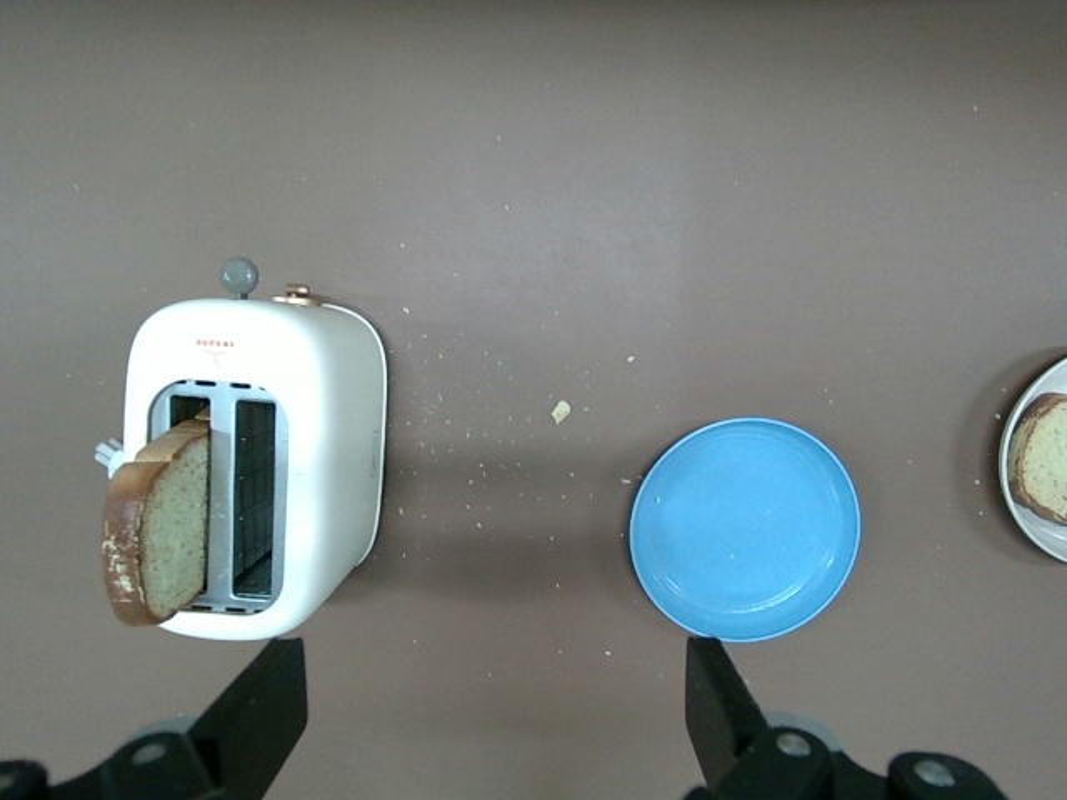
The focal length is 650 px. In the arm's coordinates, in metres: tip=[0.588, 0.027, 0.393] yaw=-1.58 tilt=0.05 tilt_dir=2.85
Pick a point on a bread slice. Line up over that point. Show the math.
Bread slice: at (157, 492)
Going straight down, the gripper lands at: (534, 415)
Error right in the picture ≈ -0.200 m
Error up in the picture ≈ -0.005 m
Picture right, in the arm's axes = (cos(yaw), sin(yaw)) = (cos(-1.58), sin(-1.58)) = (-0.009, -1.000)
Picture up, in the arm's axes = (-sin(yaw), cos(yaw)) = (1.000, -0.009)
Move = error right · picture right + error up · picture up = -0.200 · (-0.009, -1.000) + (-0.005) · (1.000, -0.009) = (-0.003, 0.200) m
New position = tip + move = (0.588, 0.027) + (-0.003, 0.200) = (0.585, 0.227) m
Distance to move = √((-0.003)² + 0.200²) = 0.200 m
Already lined up (within 0.02 m)? 0.200 ≥ 0.02, so no
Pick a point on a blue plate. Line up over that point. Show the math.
Blue plate: at (746, 509)
Going straight down, the gripper lands at: (534, 415)
Error right in the picture ≈ 0.184 m
Error up in the picture ≈ -0.085 m
Picture right, in the arm's axes = (cos(yaw), sin(yaw)) = (cos(-1.58), sin(-1.58)) = (-0.009, -1.000)
Picture up, in the arm's axes = (-sin(yaw), cos(yaw)) = (1.000, -0.009)
Move = error right · picture right + error up · picture up = 0.184 · (-0.009, -1.000) + (-0.085) · (1.000, -0.009) = (-0.087, -0.183) m
New position = tip + move = (0.588, 0.027) + (-0.087, -0.183) = (0.501, -0.156) m
Distance to move = √((-0.087)² + (-0.183)²) = 0.203 m
Already lined up (within 0.02 m)? 0.203 ≥ 0.02, so no
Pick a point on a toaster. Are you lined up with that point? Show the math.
Toaster: at (284, 370)
Going straight down, the gripper lands at: (534, 415)
Error right in the picture ≈ -0.148 m
Error up in the picture ≈ 0.056 m
Picture right, in the arm's axes = (cos(yaw), sin(yaw)) = (cos(-1.58), sin(-1.58)) = (-0.009, -1.000)
Picture up, in the arm's axes = (-sin(yaw), cos(yaw)) = (1.000, -0.009)
Move = error right · picture right + error up · picture up = -0.148 · (-0.009, -1.000) + 0.056 · (1.000, -0.009) = (0.057, 0.147) m
New position = tip + move = (0.588, 0.027) + (0.057, 0.147) = (0.645, 0.174) m
Distance to move = √(0.057² + 0.147²) = 0.158 m
Lined up (within 0.02 m)? 0.158 ≥ 0.02, so no
